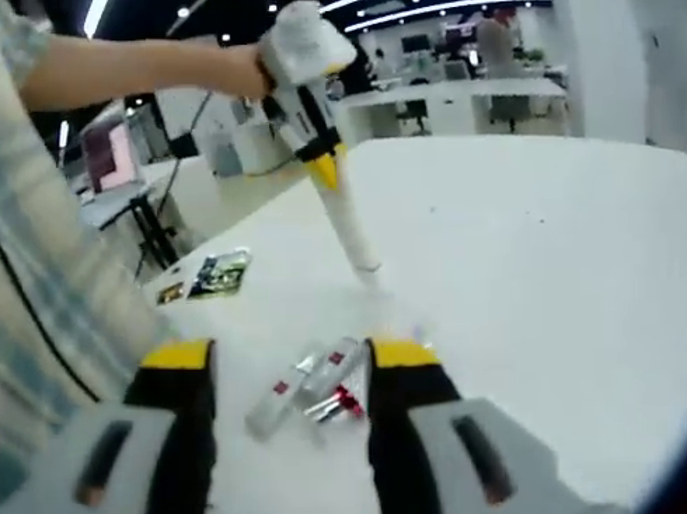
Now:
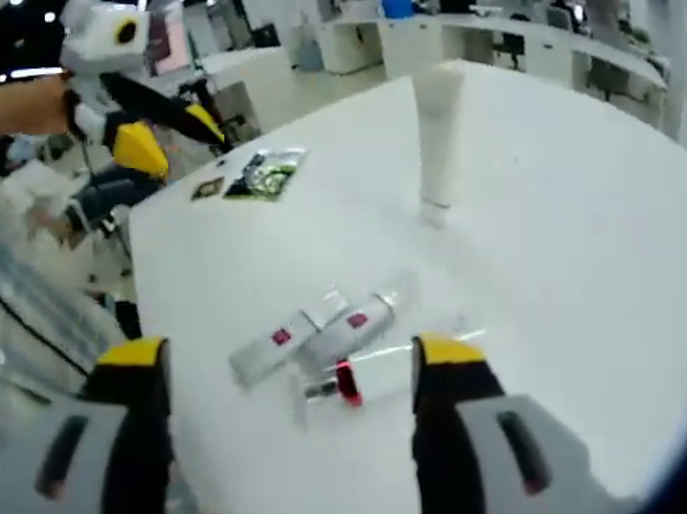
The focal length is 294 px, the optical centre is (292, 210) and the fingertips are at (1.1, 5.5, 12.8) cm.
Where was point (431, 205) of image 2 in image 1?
[362, 271]
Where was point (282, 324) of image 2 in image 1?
[279, 378]
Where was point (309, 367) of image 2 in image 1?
[309, 406]
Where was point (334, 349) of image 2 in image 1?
[325, 384]
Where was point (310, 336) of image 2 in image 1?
[303, 380]
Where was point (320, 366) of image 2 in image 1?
[319, 399]
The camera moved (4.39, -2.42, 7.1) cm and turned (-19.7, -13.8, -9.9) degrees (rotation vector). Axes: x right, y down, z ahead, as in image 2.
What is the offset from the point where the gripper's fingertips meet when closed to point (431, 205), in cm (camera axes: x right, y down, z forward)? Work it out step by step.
Same point in image 1: (362, 271)
Lens distortion: too large to triangulate
Depth by eye ≈ 31.2 cm
Right of the camera ≈ 16.0 cm
Down from the camera ≈ -0.6 cm
Offset = (right, down, depth) − fingertips = (16.0, -0.6, 31.2) − (1.1, 5.5, 12.8) = (14.9, -6.1, 18.4) cm
Between the fingers? no
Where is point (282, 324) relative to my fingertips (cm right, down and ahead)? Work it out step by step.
Same point in image 1: (279, 378)
Lens distortion: too large to triangulate
Depth by eye ≈ 24.9 cm
Right of the camera ≈ -0.9 cm
Down from the camera ≈ 10.2 cm
Offset = (right, down, depth) − fingertips = (-0.9, 10.2, 24.9) − (1.1, 5.5, 12.8) = (-2.0, 4.7, 12.1) cm
Between the fingers? no
